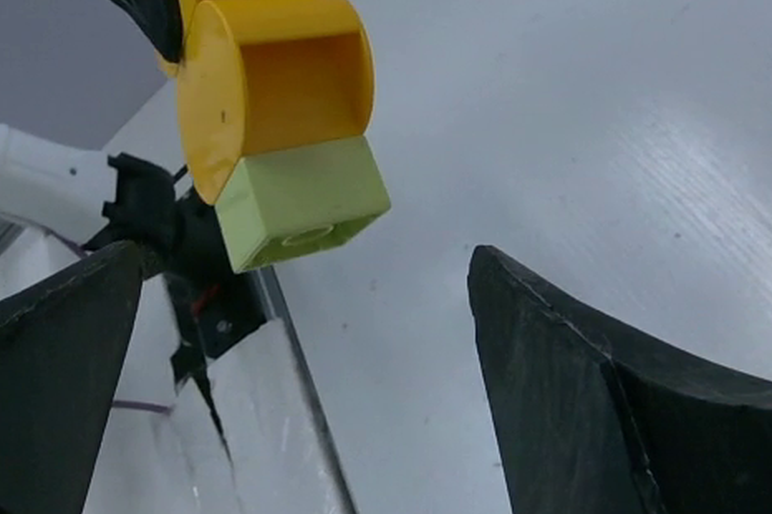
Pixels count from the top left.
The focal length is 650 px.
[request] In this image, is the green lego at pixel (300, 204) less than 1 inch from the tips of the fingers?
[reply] yes
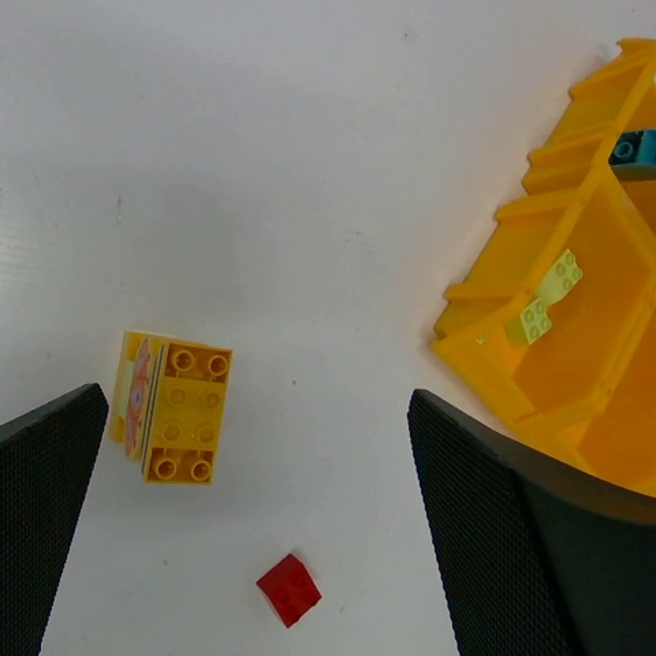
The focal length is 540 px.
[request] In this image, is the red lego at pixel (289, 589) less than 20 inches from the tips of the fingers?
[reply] yes
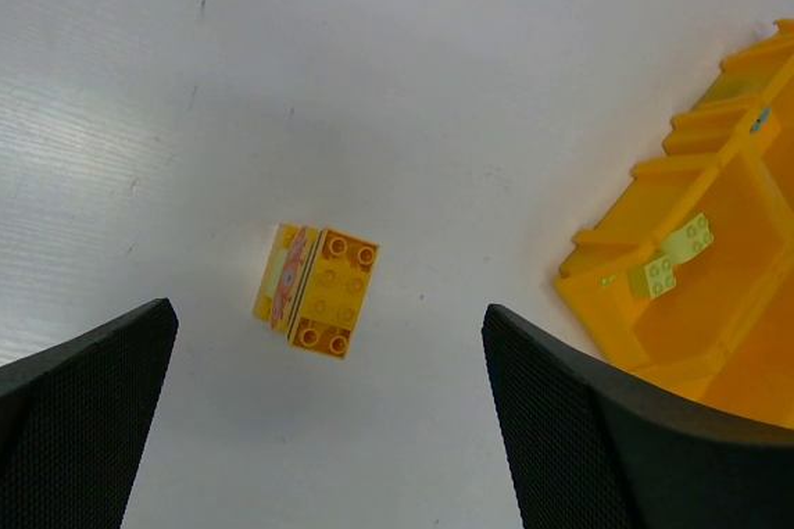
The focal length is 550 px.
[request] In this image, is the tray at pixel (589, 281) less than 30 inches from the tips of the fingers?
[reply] yes
